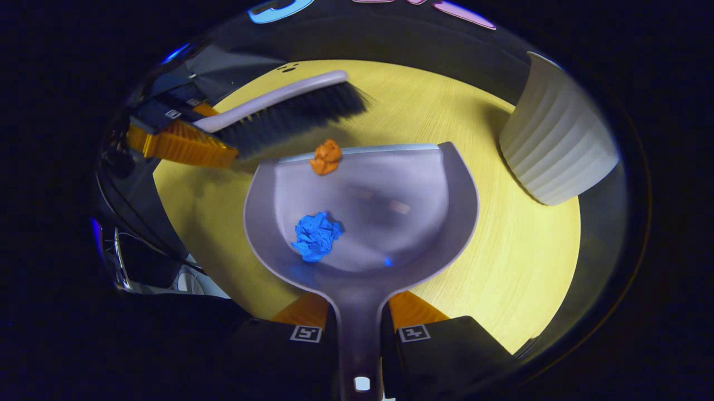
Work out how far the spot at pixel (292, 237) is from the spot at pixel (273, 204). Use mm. 47
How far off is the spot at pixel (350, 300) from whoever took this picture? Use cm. 10.6
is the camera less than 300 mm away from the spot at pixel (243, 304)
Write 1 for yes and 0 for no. 1
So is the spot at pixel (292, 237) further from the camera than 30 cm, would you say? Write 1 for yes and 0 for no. 0
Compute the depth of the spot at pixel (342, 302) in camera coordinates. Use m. 0.103
